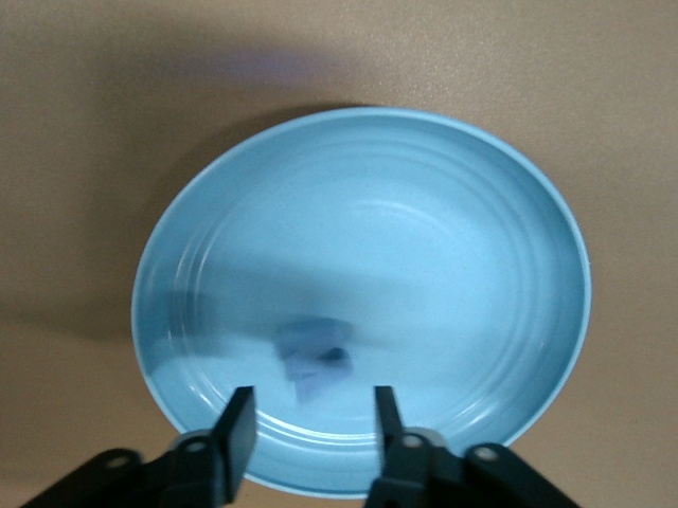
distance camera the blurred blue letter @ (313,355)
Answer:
8 in
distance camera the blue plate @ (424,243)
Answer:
7 in
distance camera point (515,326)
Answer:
8 in
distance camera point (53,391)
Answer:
8 in
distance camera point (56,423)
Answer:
9 in
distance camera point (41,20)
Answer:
6 in
